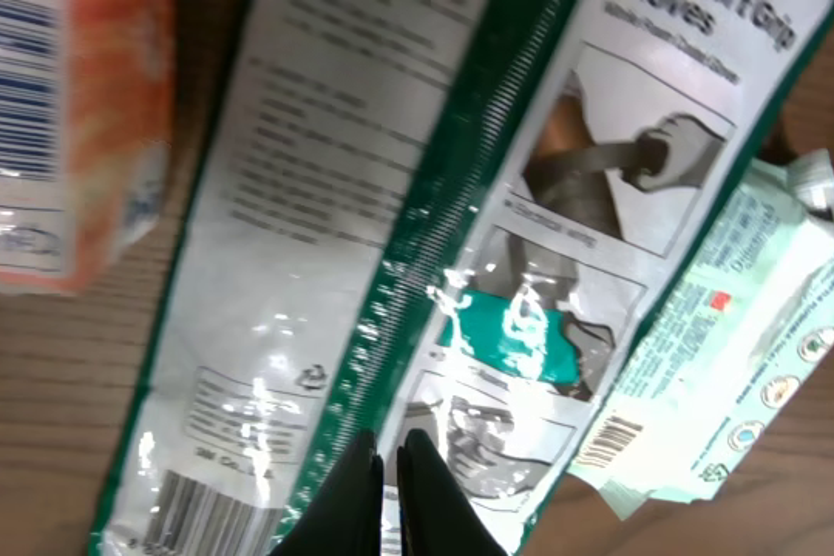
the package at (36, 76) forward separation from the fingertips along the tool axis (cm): 0.8
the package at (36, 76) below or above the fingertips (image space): above
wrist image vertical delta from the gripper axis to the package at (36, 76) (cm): up: 6.7
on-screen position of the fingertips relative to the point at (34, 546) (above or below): above
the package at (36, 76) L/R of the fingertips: left
